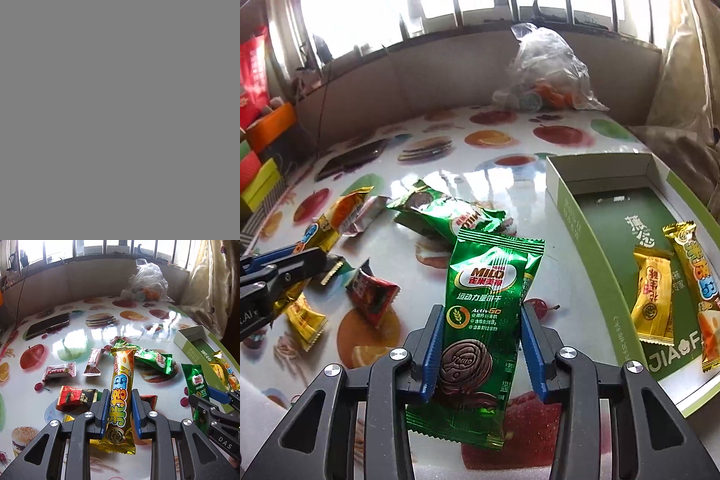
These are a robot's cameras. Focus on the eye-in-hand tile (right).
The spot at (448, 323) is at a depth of 0.109 metres.
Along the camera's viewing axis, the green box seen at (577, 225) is 0.166 metres out.
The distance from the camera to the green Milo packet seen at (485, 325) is 0.106 metres.
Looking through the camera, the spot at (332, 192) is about 0.318 metres away.
